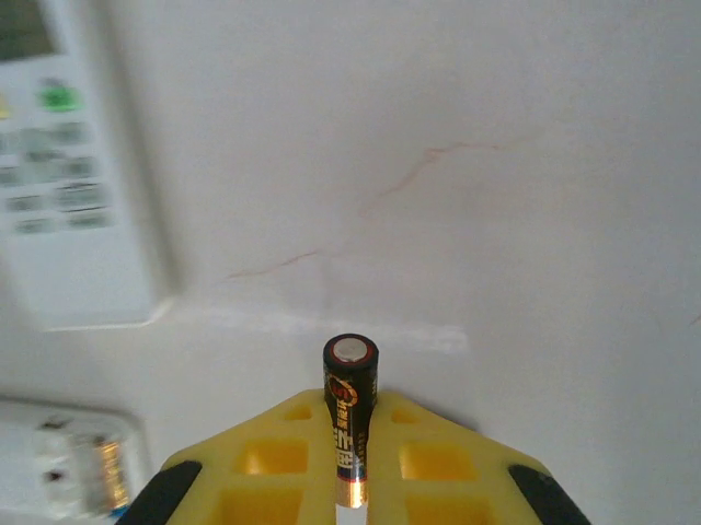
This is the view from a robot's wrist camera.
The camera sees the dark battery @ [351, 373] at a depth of 77 millimetres.
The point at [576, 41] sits 119 millimetres from the camera.
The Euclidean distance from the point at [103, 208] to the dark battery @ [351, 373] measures 108 millimetres.
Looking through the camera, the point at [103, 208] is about 139 millimetres away.
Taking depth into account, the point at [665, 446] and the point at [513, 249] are 97 millimetres apart.
